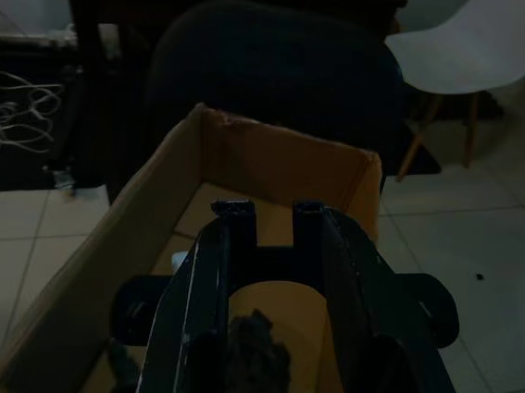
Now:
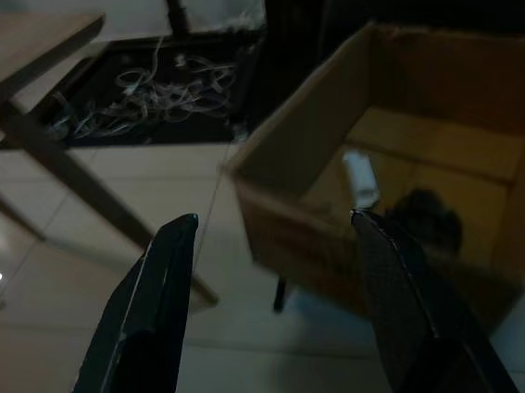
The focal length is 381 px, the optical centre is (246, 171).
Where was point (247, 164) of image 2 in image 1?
[29, 346]
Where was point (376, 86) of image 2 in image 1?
[209, 164]
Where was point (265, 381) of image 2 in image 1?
out of view
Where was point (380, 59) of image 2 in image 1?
[211, 140]
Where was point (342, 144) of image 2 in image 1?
[172, 235]
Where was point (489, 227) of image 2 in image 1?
[313, 339]
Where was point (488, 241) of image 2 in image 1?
[312, 357]
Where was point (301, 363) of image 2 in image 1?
out of view
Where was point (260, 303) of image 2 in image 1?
out of view
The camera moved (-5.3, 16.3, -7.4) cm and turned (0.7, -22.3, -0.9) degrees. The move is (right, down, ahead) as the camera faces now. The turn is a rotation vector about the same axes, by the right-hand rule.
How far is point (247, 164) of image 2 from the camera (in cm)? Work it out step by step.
In image 1: (29, 346)
Lens distortion: small
With the camera's turn undone = (29, 346) rotated by (-0.7, 22.3, 0.9) degrees = (194, 327)
Disparity in y = 327 - 164 = 163 px
Pixels from centre = 327 - 171 = 156 px
Depth = (focal length · move down - pixels from centre · move ahead) / disparity = (381 · 16.3 - 156 · (-7.4)) / 163 = (6210.3 - (-1154.4)) / 163 = 7364.7 / 163 = 45.2 cm
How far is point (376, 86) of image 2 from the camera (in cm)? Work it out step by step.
In image 1: (209, 164)
Lens distortion: small
With the camera's turn undone = (209, 164) rotated by (-0.7, 22.3, 0.9) degrees = (361, 169)
Disparity in y = 169 - 86 = 83 px
Pixels from centre = 169 - 171 = -2 px
Depth = (focal length · move down - pixels from centre · move ahead) / disparity = (381 · 16.3 - (-2) · (-7.4)) / 83 = (6210.3 - 14.8) / 83 = 6195.5 / 83 = 74.6 cm
